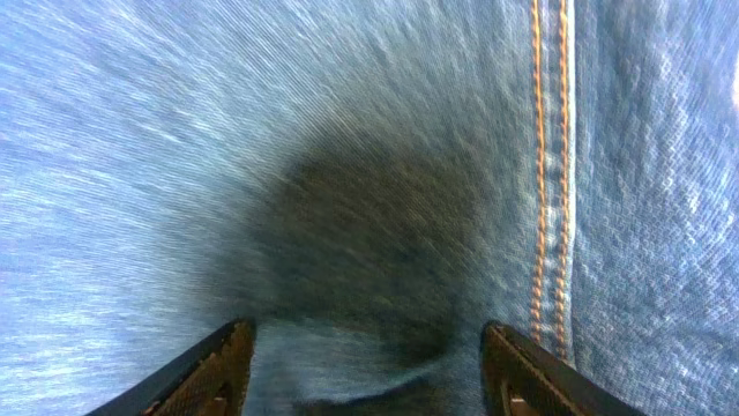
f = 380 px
- Per the end effector's camera, does it need to go up or down to point at the jeans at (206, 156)?
[A] down [B] up
- B
- For the jeans, what's the left/right correction for the gripper?
[A] right by 41 mm [B] left by 41 mm
- B
- what's the forward distance to the jeans from the fingertips along the gripper's axis
Give it in mm.
- 20 mm
